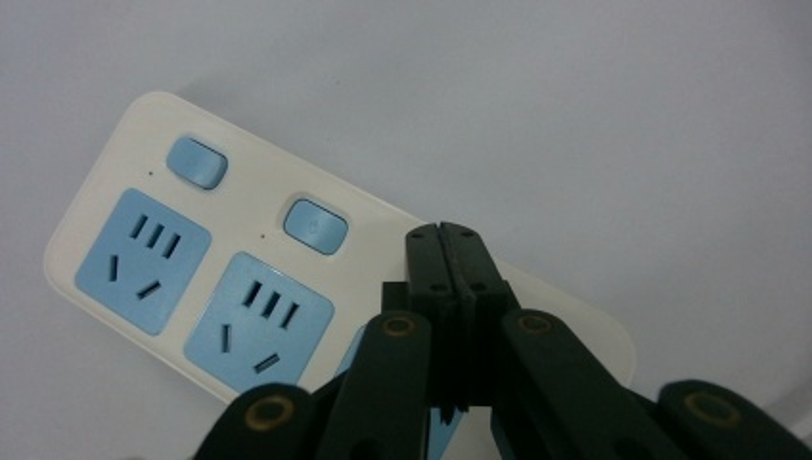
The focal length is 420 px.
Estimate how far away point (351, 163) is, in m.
0.151
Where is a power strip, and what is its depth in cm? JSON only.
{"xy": [225, 252], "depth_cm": 11.9}
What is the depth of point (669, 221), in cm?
13.8
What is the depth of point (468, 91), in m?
0.150
